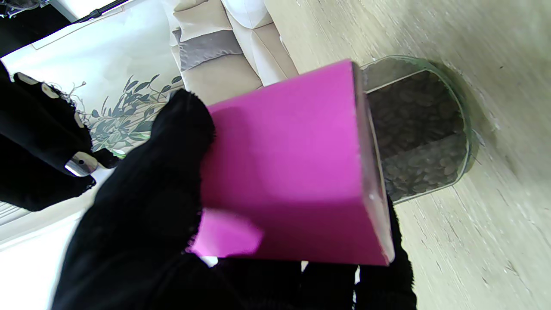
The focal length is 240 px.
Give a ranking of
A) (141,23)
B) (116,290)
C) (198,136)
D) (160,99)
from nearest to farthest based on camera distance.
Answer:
(116,290), (198,136), (160,99), (141,23)

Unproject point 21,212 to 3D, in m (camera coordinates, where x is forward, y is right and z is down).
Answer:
(0.619, -0.657, 0.143)

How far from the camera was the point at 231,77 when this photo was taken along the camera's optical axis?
0.678m

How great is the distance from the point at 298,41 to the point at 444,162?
1.474ft

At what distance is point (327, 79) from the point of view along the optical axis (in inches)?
3.42

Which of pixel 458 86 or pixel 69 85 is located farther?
pixel 69 85

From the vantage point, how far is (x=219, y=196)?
85 mm

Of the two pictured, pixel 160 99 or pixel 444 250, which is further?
pixel 160 99

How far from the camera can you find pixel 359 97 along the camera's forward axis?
0.081 m

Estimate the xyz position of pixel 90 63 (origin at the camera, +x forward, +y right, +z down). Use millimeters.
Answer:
(792, -600, -325)

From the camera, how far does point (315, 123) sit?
8.1 centimetres

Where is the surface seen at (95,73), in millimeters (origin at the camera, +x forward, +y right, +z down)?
(766, -563, -282)

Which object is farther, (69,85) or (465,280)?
(69,85)

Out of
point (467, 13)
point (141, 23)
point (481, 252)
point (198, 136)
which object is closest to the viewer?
point (198, 136)

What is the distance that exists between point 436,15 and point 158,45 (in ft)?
2.759

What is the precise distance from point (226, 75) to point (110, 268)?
691mm

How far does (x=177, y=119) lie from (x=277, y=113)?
0.036 meters

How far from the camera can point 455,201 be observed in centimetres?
20.5

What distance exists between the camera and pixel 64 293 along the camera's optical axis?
0.155 ft

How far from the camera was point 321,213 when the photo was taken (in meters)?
0.073

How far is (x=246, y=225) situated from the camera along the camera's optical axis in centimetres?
8.7

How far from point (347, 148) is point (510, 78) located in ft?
0.400

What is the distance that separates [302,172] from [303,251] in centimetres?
3.4
